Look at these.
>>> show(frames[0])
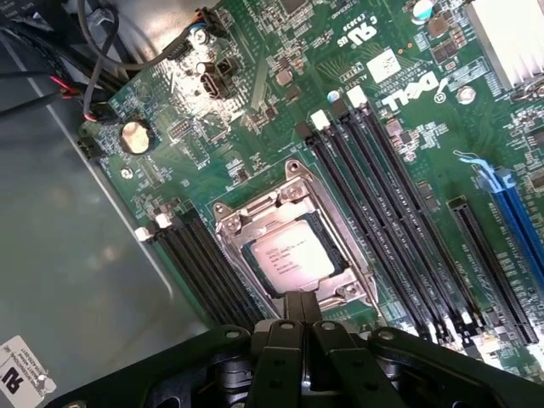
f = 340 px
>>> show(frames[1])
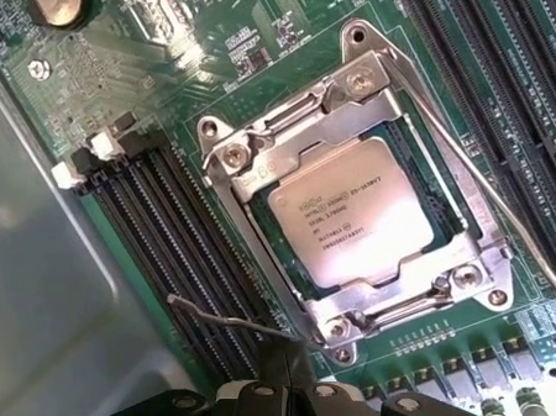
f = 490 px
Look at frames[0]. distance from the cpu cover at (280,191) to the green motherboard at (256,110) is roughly 48 mm
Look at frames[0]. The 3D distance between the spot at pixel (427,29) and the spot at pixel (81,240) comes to 216 mm.
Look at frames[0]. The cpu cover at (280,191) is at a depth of 194 mm.
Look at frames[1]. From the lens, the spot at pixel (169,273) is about 181 mm away.
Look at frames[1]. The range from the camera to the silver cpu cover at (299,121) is 154 mm.
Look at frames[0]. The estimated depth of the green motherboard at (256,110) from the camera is 189 mm.
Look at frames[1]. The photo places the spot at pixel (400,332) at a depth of 171 mm.
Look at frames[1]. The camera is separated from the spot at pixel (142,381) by 178 mm.
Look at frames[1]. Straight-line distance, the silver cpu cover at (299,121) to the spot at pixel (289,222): 33 mm.
